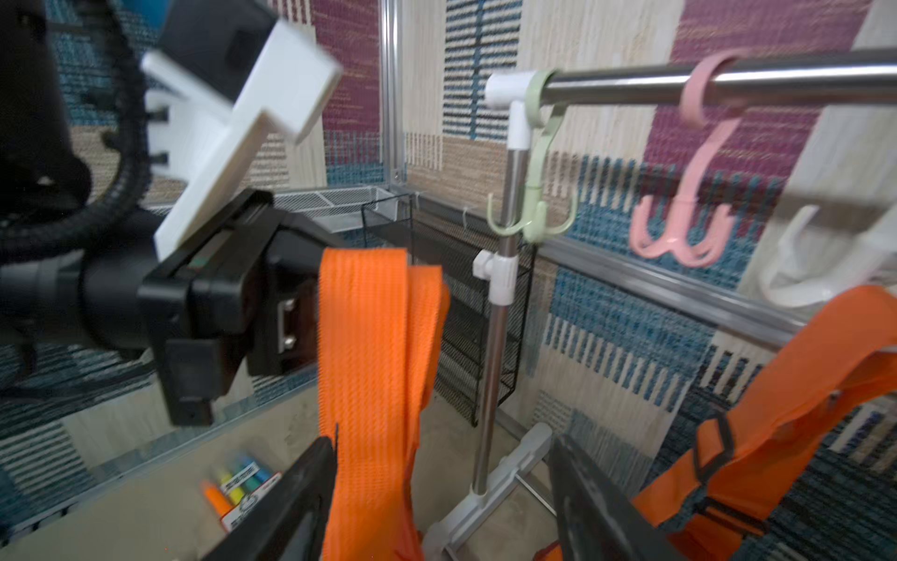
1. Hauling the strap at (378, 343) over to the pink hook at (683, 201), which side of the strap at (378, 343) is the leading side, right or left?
Right
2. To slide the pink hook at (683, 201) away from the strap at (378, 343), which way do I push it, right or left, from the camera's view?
Right
